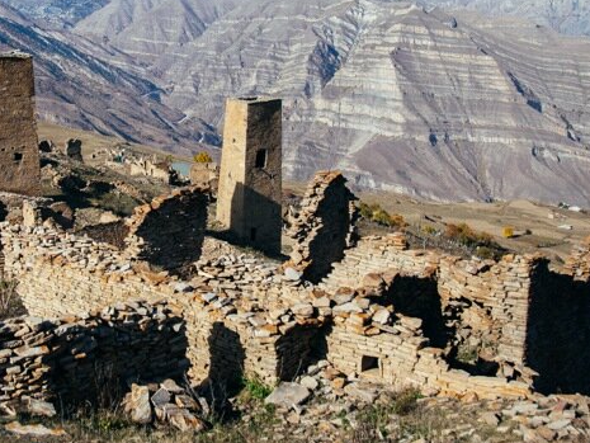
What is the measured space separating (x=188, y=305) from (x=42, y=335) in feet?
6.88

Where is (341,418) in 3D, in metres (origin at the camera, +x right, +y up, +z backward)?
(0.46, -2.03, -8.68)

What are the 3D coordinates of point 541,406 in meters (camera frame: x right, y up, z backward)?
(2.31, -1.74, -8.19)

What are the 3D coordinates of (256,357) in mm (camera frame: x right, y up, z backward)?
(-456, -1556, -9429)

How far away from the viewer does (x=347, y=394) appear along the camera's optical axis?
910 centimetres

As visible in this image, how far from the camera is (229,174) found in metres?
27.3

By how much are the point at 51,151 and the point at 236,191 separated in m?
19.2

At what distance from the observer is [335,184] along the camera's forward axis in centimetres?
1789

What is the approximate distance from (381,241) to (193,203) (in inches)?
203

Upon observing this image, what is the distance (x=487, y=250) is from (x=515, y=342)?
35896 mm

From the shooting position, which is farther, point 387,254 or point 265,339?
point 387,254

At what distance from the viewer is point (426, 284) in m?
11.7

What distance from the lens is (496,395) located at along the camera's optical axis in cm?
861

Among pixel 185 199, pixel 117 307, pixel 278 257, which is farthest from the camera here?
pixel 278 257

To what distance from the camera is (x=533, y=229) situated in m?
73.9

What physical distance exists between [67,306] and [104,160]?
1706 inches

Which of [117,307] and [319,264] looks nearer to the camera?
[117,307]

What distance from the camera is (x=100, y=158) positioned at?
55715 mm

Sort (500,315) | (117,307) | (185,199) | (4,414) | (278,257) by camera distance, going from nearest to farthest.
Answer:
(4,414) → (117,307) → (500,315) → (185,199) → (278,257)

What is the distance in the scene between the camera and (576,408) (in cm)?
807

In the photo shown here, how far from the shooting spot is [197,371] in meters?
9.83

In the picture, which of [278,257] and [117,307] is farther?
[278,257]

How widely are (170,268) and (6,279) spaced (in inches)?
161
